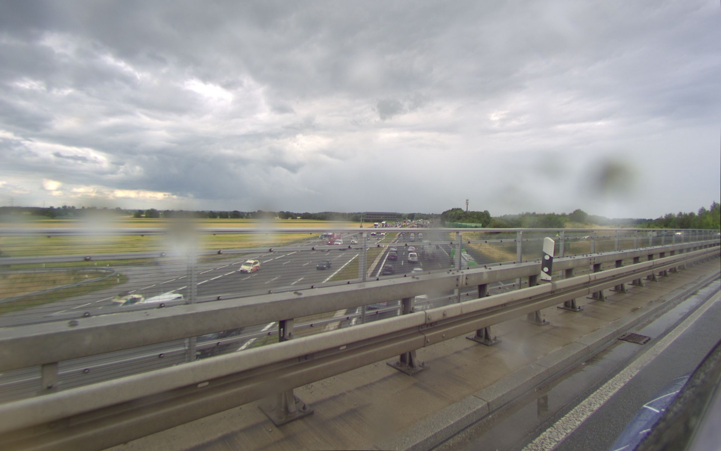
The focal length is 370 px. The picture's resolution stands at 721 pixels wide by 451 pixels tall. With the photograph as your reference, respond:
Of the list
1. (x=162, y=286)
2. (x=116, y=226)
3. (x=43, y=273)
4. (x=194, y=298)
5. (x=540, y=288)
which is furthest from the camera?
(x=43, y=273)

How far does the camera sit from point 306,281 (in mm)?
51719

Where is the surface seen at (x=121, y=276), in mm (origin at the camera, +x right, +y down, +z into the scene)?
(-31894, 7174, 50806)

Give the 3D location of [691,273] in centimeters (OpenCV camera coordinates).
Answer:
(973, 144, 1078)

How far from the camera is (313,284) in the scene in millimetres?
49367

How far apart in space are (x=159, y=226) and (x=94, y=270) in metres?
62.8

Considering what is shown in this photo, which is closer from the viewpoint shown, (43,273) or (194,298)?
(194,298)

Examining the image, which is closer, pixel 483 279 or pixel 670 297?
pixel 670 297

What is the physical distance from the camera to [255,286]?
1836 inches

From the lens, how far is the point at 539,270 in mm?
5137

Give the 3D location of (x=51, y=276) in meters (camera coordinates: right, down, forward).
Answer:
(-41.13, 7.16, 50.43)

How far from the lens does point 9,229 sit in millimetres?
2447

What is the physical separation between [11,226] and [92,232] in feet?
1.47

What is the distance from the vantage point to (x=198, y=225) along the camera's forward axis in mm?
3231

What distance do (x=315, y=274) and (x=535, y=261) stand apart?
53879mm

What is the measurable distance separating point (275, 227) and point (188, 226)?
83 centimetres

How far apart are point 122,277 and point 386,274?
36.0 metres

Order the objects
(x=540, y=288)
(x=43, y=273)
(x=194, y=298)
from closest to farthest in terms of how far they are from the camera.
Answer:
1. (x=540, y=288)
2. (x=194, y=298)
3. (x=43, y=273)

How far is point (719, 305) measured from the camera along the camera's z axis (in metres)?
6.81

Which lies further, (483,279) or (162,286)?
(483,279)

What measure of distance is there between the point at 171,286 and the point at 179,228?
4698 cm

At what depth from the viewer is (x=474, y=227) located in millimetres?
5985

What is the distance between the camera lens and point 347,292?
39.9 metres
